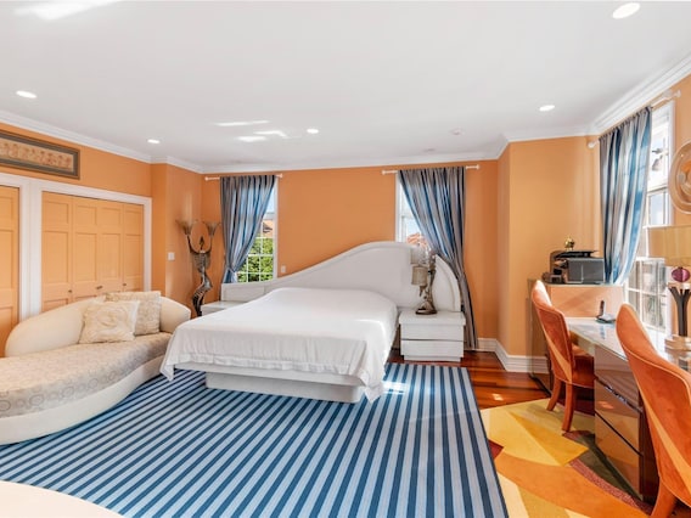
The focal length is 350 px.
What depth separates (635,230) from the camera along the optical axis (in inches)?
111

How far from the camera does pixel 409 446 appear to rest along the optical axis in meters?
2.37

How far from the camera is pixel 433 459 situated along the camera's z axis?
7.31 ft

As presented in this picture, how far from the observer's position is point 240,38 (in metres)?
2.10

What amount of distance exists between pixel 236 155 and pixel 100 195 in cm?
169

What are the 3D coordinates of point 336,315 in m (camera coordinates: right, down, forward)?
(-0.09, 0.56, 3.46)

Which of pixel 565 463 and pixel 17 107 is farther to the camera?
pixel 17 107

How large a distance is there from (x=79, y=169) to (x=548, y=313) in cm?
497

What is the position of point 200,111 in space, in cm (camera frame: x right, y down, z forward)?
(-135, -137, 325)

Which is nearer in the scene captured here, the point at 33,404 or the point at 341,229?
the point at 33,404

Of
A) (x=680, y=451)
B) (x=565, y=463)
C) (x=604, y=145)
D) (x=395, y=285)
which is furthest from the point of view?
(x=395, y=285)

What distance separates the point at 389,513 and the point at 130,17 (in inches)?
118

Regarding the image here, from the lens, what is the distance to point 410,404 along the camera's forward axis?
118 inches

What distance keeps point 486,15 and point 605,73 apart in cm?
129

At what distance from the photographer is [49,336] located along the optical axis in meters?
3.29

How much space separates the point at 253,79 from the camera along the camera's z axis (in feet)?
8.59

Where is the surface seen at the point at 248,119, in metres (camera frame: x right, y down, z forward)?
(-0.95, -1.38, 3.45)

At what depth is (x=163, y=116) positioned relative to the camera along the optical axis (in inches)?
133

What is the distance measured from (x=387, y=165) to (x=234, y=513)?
4.17 m

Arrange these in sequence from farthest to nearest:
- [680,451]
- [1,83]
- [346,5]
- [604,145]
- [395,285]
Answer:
1. [395,285]
2. [604,145]
3. [1,83]
4. [346,5]
5. [680,451]

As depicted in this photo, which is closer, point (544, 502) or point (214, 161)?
point (544, 502)

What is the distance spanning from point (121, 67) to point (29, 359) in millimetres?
2477

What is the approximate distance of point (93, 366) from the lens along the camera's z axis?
2.82m
